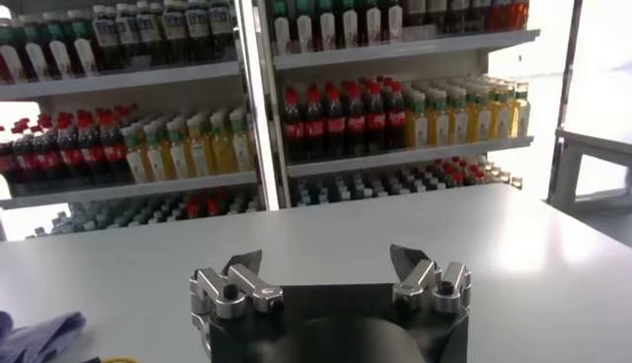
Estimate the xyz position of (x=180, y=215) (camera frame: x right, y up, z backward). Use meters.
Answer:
(-0.521, -0.112, -1.220)

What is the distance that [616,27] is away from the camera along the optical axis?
1.633 meters

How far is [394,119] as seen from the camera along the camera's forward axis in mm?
1112

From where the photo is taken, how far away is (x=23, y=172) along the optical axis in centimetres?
110.5

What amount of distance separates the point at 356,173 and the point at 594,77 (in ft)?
4.733

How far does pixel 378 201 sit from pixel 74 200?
1091mm

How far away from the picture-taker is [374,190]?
48.68 inches

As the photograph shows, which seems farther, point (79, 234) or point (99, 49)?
point (99, 49)

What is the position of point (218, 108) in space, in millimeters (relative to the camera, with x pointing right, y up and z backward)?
(-401, 307, -1297)

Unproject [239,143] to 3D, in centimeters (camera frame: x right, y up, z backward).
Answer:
(-27.0, 14.1, -110.3)

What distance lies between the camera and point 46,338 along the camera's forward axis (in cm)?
33.6

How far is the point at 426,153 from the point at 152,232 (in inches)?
34.77

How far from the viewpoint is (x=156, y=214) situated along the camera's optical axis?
1212mm

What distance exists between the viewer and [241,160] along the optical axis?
3.668ft

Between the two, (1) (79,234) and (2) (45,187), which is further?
(2) (45,187)

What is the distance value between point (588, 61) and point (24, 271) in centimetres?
232.5

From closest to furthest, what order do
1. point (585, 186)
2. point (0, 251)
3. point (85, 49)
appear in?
point (0, 251)
point (85, 49)
point (585, 186)

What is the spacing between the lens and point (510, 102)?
1120 millimetres

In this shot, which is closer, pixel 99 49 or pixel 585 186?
pixel 99 49

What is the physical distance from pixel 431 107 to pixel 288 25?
1.789 ft

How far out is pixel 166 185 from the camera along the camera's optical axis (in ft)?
3.648

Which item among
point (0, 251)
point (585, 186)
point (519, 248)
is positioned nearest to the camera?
point (519, 248)

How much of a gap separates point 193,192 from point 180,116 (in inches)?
12.23
